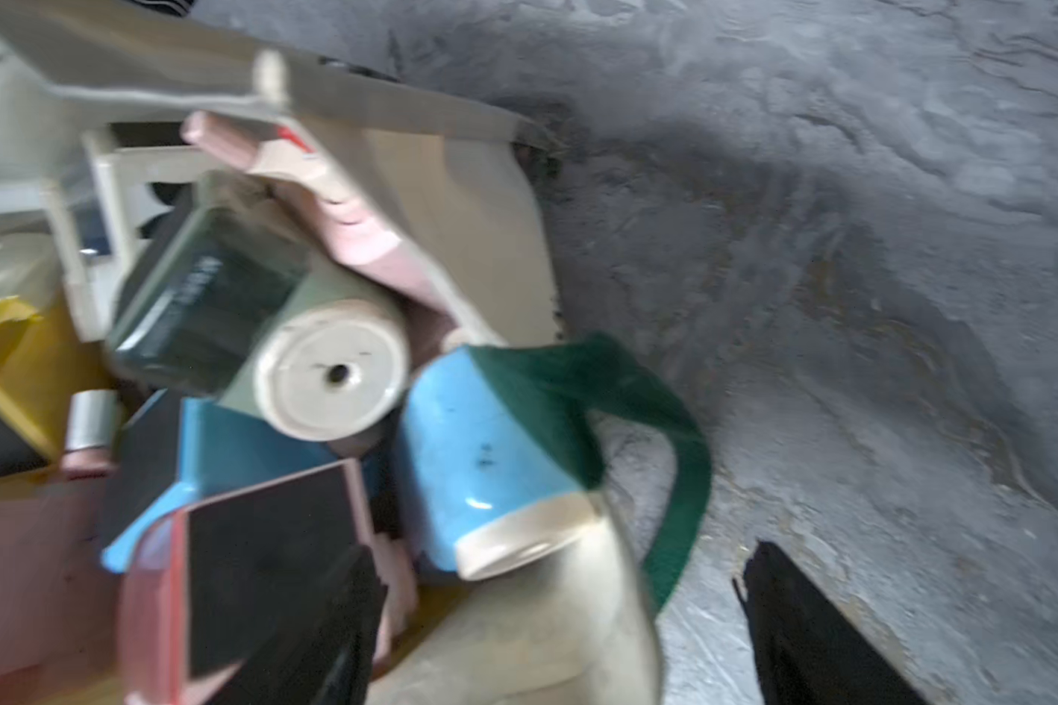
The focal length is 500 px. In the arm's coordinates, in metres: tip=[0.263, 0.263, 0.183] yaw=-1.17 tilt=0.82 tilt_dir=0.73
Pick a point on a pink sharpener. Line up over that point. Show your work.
Pink sharpener: at (260, 550)
Spot straight below the gripper: (683, 508)
Offset right in the picture ≈ -0.113 m
Offset up in the picture ≈ -0.007 m
Picture right, in the arm's axes = (cos(yaw), sin(yaw)) = (cos(-1.17), sin(-1.17)) = (0.390, -0.921)
Picture up, in the arm's axes = (-sin(yaw), cos(yaw)) = (0.921, 0.390)
Move = offset right · picture right + offset up · picture up = -0.113 · (0.390, -0.921) + (-0.007) · (0.921, 0.390) = (-0.051, 0.101) m
Target = tip + move = (0.263, 0.263) + (-0.051, 0.101) = (0.212, 0.364) m
Length of the move = √((-0.051)² + 0.101²) = 0.113 m
Lined up before moving (within 0.02 m)? 0.113 ≥ 0.02, so no
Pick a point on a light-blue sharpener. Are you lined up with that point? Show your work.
Light-blue sharpener: at (484, 472)
Spot straight below the gripper: (683, 508)
Offset right in the picture ≈ -0.053 m
Offset up in the picture ≈ 0.016 m
Picture right, in the arm's axes = (cos(yaw), sin(yaw)) = (cos(-1.17), sin(-1.17)) = (0.390, -0.921)
Picture up, in the arm's axes = (-sin(yaw), cos(yaw)) = (0.921, 0.390)
Move = offset right · picture right + offset up · picture up = -0.053 · (0.390, -0.921) + 0.016 · (0.921, 0.390) = (-0.006, 0.055) m
Target = tip + move = (0.263, 0.263) + (-0.006, 0.055) = (0.257, 0.318) m
Length of the move = √((-0.006)² + 0.055²) = 0.055 m
Lined up (within 0.02 m)? 0.055 ≥ 0.02, so no
